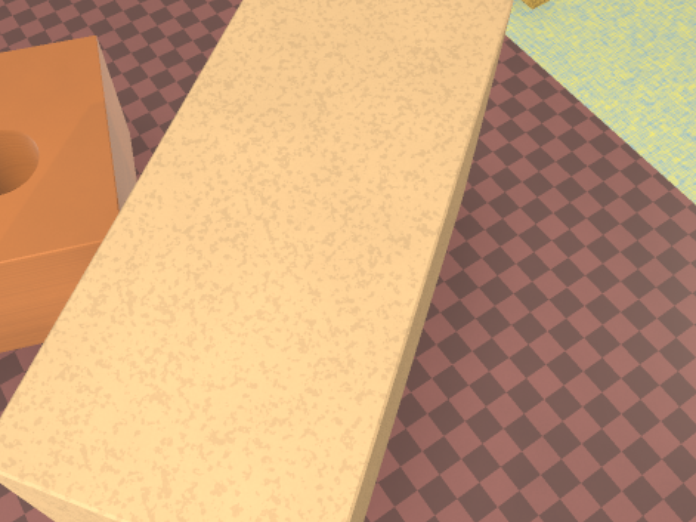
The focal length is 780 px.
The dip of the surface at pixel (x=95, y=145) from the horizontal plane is 0°.
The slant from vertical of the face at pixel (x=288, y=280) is 90°.
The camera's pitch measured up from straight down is 29°.
